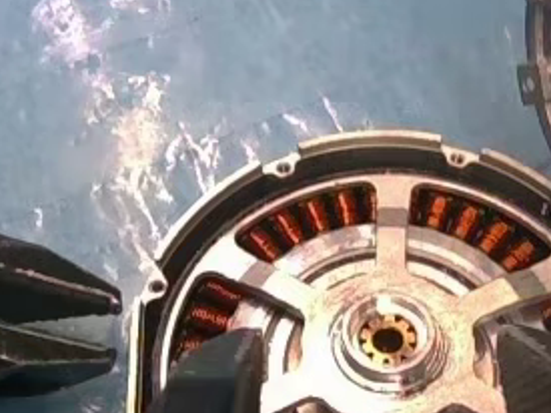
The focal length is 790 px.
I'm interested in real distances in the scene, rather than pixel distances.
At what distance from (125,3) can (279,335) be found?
0.391 feet

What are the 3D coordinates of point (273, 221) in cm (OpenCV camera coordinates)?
(0.0, 0.3, 15.6)

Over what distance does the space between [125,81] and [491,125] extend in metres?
0.096

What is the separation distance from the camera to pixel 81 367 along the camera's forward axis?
149 millimetres

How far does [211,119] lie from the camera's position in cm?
20.5

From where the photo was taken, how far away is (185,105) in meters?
0.207

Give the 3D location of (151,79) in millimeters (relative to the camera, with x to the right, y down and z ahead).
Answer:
(-33, -33, 211)

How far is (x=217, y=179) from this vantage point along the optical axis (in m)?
0.196

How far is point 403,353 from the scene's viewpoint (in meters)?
0.141

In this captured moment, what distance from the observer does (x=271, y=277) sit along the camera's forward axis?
149mm

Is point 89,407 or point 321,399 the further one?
point 89,407

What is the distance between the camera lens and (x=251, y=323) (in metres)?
0.149

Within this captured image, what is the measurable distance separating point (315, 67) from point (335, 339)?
0.092m

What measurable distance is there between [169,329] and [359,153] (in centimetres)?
5.1

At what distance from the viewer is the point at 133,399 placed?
130 mm

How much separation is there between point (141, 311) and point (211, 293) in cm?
1.4

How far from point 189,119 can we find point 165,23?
0.033 m

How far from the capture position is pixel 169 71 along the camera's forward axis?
212 millimetres

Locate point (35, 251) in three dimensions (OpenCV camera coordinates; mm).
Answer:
(-47, 9, 154)

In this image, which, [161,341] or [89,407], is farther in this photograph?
[89,407]
